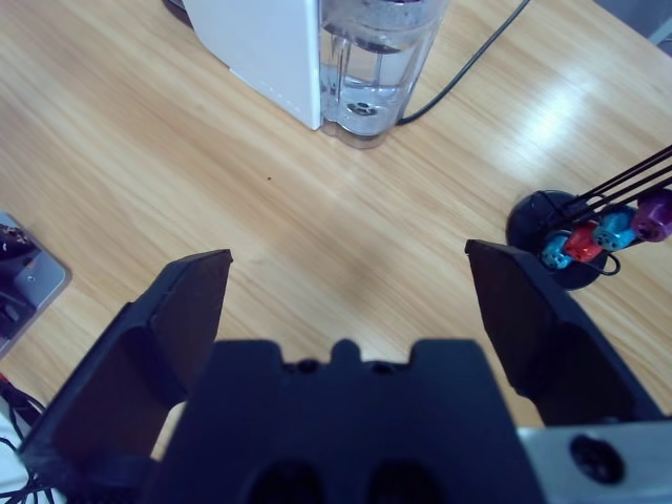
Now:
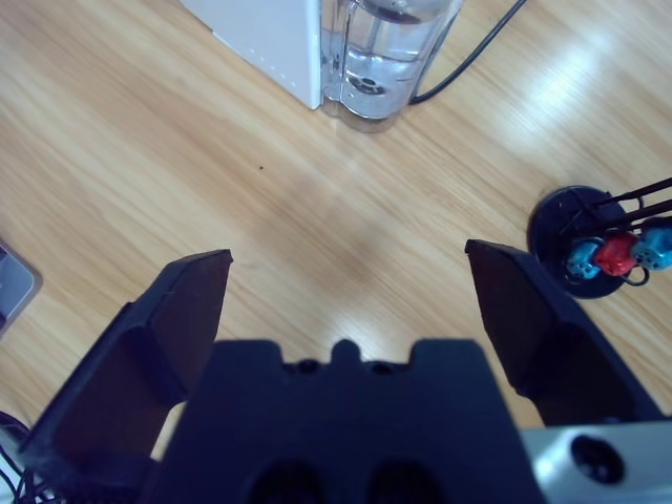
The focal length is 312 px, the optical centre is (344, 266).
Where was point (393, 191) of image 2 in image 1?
[385, 198]
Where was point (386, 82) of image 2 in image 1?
[377, 104]
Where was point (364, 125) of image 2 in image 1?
[359, 142]
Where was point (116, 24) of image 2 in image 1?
[147, 62]
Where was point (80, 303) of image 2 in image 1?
[105, 296]
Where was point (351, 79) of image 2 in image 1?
[348, 104]
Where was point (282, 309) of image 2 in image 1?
[287, 300]
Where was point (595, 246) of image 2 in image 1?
[566, 238]
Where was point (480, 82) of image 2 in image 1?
[458, 106]
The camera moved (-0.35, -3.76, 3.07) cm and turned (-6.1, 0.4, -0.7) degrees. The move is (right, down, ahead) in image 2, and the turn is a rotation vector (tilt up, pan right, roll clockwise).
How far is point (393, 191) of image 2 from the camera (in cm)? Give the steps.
Same point in image 1: (385, 198)
Lens distortion: small
Without the rotation = (385, 198) rotated by (6.1, -0.4, 0.7) degrees = (385, 163)
Shift in y = 163 - 191 = -28 px
Pixels from centre = 163 - 266 = -103 px
Depth = (focal length * move down - pixels from centre * move ahead) / shift = (312 * (-3.76) - (-103) * 3.07) / (-28) = (-1173.12 - (-316.21)) / (-28) = -856.91 / (-28) = 30.6 cm
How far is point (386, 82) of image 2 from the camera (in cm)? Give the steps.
Same point in image 1: (377, 104)
Lens distortion: small
Without the rotation = (377, 104) rotated by (6.1, -0.4, 0.7) degrees = (379, 60)
Shift in y = 60 - 82 = -22 px
Pixels from centre = 60 - 266 = -206 px
Depth = (focal length * move down - pixels from centre * move ahead) / shift = (312 * (-3.76) - (-206) * 3.07) / (-22) = (-1173.12 - (-632.42)) / (-22) = -540.7 / (-22) = 24.6 cm
